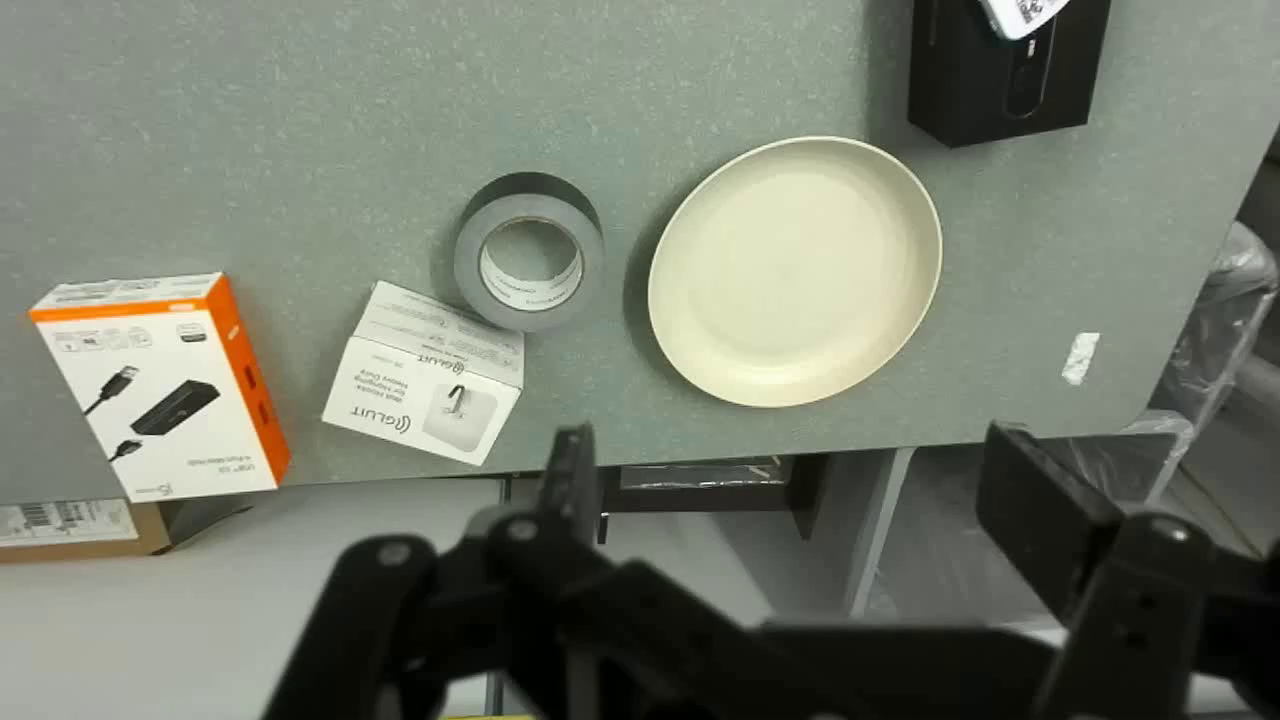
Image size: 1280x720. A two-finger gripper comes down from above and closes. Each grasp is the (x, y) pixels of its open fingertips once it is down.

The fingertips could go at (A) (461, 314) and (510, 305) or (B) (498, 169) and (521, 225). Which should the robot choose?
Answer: B

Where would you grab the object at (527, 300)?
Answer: [[444, 244], [499, 248]]

